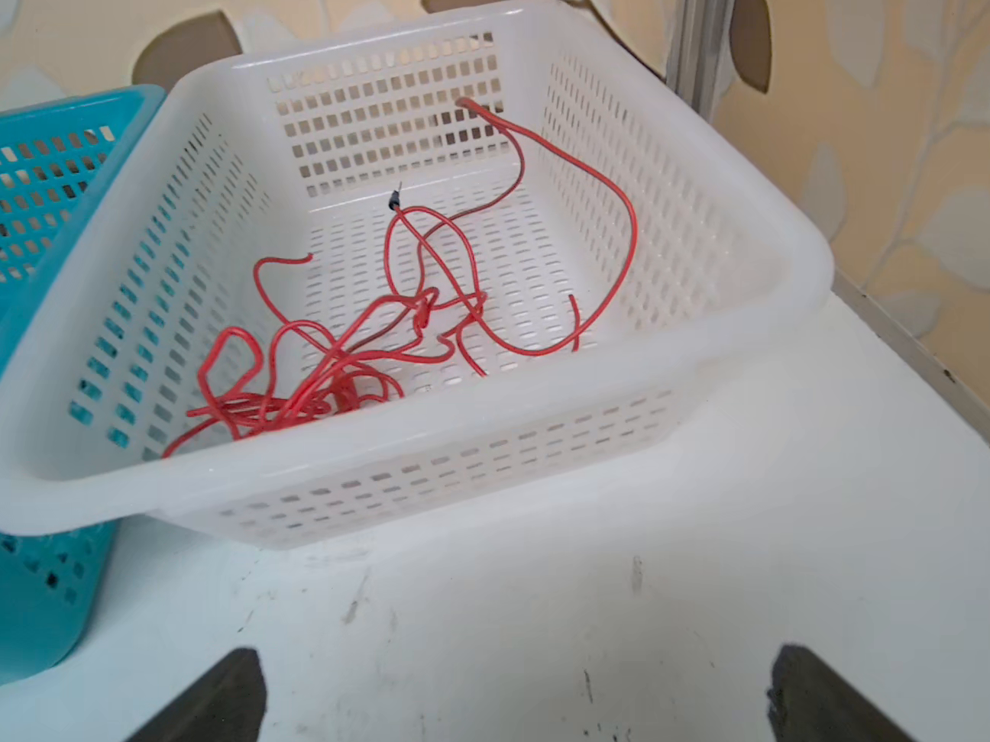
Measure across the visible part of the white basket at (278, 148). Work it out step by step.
Physical size ≈ 26.6 cm
Edges: (5, 372), (752, 167)
Size in the image = √((752 - 5)² + (372 - 167)²) = 775 px
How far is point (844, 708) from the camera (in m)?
0.08
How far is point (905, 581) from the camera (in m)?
0.20
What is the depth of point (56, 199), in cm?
35.8
